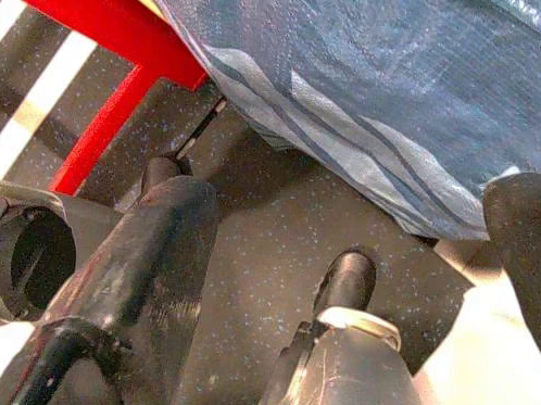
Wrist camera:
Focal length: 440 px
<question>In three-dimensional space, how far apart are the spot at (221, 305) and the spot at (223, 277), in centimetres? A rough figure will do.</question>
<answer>Around 4 centimetres</answer>
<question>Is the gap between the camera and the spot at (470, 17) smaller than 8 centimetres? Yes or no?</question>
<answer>No</answer>
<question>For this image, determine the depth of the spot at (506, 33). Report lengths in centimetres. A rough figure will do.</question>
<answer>Around 14 centimetres</answer>
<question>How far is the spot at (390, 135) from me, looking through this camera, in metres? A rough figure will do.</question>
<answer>Around 0.26 metres</answer>
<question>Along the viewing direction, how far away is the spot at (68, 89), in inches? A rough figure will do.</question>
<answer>Around 26 inches</answer>
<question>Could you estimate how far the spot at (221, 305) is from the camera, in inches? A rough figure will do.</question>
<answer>Around 27 inches</answer>
